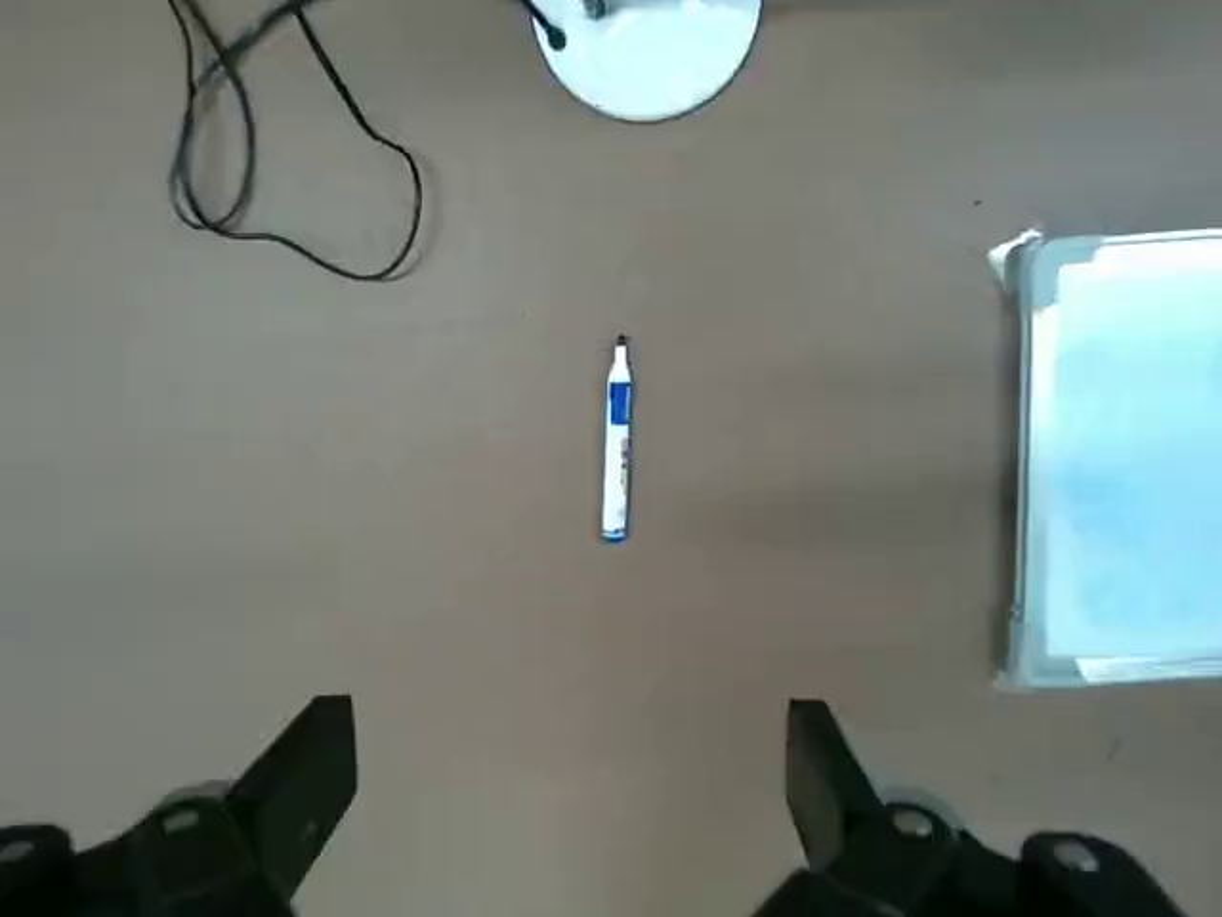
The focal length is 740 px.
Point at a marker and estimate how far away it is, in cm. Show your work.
Location: (615, 442)
Opposite edges: (614, 543), (621, 335)
Size in the image = √((621 - 614)² + (543 - 335)²) = 208 px
Real size ≈ 13.9 cm
Depth = focal length · real size / size in the image = 740 · 13.9 / 208 = 49.5 cm
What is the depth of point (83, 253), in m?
0.49
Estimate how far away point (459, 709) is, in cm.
53.0
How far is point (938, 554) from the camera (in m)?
0.50
